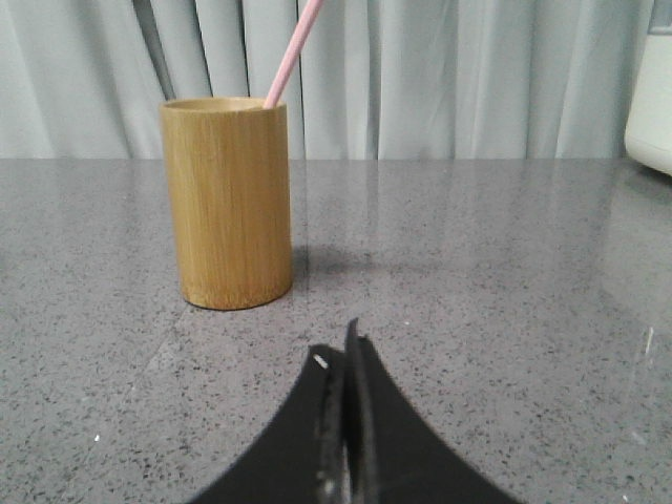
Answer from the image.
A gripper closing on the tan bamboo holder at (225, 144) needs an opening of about 7.6 centimetres.
